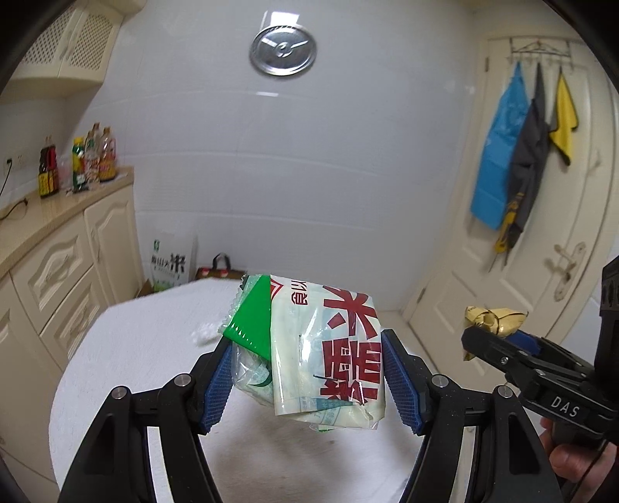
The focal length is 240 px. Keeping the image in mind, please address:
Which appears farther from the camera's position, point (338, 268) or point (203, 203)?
point (338, 268)

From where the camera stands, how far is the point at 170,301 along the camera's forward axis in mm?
324

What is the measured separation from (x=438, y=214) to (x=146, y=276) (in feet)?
5.357

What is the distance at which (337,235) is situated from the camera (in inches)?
45.58

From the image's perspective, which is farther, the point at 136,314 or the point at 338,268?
the point at 338,268

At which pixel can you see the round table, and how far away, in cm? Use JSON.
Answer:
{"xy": [155, 348], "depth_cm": 24.1}

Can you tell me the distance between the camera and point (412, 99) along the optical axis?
0.882m

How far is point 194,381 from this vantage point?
0.068m

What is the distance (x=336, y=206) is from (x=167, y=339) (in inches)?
37.42

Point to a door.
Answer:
(542,232)

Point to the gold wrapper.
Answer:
(495,317)

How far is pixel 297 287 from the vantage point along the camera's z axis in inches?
4.38

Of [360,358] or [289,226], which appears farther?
[289,226]

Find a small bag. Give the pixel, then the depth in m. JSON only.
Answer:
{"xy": [221, 269], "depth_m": 1.122}

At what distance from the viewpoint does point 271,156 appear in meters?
0.932

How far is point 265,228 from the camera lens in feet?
3.538

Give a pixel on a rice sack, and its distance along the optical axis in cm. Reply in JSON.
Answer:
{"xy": [168, 263], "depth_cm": 98.2}

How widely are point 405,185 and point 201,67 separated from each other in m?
1.097

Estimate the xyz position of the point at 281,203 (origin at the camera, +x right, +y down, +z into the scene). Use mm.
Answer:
(-115, -239, 1036)

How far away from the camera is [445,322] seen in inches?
47.78

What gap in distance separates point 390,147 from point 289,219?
0.584 m

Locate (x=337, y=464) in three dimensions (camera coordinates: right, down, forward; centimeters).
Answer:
(2.8, 19.6, 16.5)
